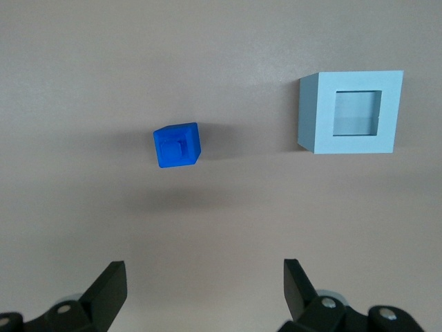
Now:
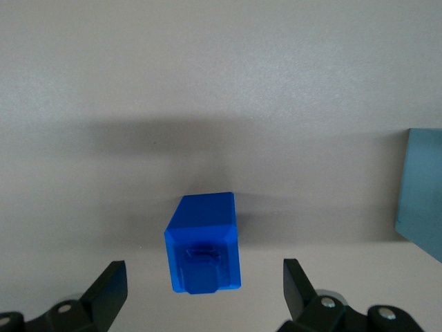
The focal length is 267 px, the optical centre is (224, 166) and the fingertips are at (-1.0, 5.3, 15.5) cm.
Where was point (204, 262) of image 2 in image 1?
[172, 143]
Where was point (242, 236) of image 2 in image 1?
[204, 151]
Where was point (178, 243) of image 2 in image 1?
[160, 138]
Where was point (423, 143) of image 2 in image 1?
[308, 86]
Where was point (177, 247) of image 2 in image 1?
[160, 140]
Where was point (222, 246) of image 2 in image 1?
[184, 139]
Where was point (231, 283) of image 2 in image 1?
[189, 160]
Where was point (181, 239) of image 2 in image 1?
[162, 135]
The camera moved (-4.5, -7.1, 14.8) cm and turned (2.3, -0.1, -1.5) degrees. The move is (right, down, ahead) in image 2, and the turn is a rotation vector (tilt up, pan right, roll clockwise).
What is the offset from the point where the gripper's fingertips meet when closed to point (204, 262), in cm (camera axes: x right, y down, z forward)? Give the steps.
In image 1: (172, 143)
Lens distortion: small
Corrected for the turn = (172, 143) rotated by (-2.3, 0.1, 1.5) degrees = (173, 152)
Parallax in y = 152 - 262 = -110 px
Pixels from centre = 152 - 166 = -14 px
Depth = (focal length × move down - pixels from centre × move ahead) / parallax = (267 × (-7.1) - (-14) × 14.8) / (-110) = (-1895.7 - (-207.2)) / (-110) = -1688.5 / (-110) = 15.3 cm
Right of the camera = (x - centre x) × depth / focal length = (204 - 224) × 15.3 / 267 = -1.1 cm
Down from the camera = (y - centre y) × depth / focal length = (262 - 166) × 15.3 / 267 = 5.5 cm
Offset = (right, down, depth) - fingertips = (-1.1, 5.5, 15.3) - (-1.0, 5.3, 15.5) = (-0.1, 0.2, -0.2) cm
Between the fingers? yes
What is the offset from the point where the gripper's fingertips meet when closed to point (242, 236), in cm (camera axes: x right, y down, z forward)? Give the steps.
In image 1: (204, 151)
Lens distortion: small
Corrected for the turn = (204, 151) rotated by (-2.3, 0.1, 1.5) degrees = (205, 161)
Parallax in y = 161 - 236 = -75 px
Pixels from centre = 161 - 166 = -5 px
Depth = (focal length × move down - pixels from centre × move ahead) / parallax = (267 × (-7.1) - (-5) × 14.8) / (-75) = (-1895.7 - (-74)) / (-75) = -1821.7 / (-75) = 24.3 cm
Right of the camera = (x - centre x) × depth / focal length = (242 - 224) × 24.3 / 267 = 1.6 cm
Down from the camera = (y - centre y) × depth / focal length = (236 - 166) × 24.3 / 267 = 6.4 cm
Offset = (right, down, depth) - fingertips = (1.6, 6.4, 24.3) - (-1.0, 5.3, 15.5) = (2.6, 1.1, 8.8) cm
Between the fingers? no
